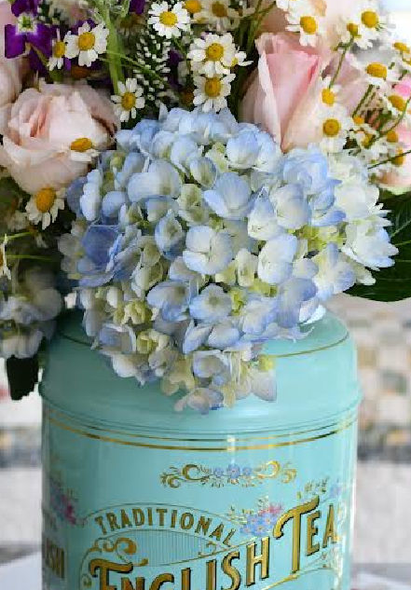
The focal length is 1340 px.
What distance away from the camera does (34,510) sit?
5.76 feet

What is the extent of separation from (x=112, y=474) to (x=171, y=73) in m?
0.21

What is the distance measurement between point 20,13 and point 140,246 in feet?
0.45

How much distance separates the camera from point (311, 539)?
694mm

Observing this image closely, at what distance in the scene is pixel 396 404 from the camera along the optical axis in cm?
176

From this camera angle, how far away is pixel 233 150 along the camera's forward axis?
2.01ft

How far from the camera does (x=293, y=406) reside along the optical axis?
670 mm

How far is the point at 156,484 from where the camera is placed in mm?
665

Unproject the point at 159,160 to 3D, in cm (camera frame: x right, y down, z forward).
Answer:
(-2, -6, 61)

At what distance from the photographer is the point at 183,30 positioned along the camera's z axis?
664 mm

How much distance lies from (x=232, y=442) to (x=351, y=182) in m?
0.14

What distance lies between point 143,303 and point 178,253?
3 centimetres

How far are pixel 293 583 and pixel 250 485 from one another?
6cm

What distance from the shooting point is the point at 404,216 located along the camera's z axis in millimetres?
709

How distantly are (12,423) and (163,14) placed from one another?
1.18 meters

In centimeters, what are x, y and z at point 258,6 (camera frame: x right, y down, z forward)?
(3, -15, 68)

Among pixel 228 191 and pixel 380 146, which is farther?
pixel 380 146

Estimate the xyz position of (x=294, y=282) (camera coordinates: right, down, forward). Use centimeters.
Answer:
(4, -1, 61)

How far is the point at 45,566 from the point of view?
2.44 ft
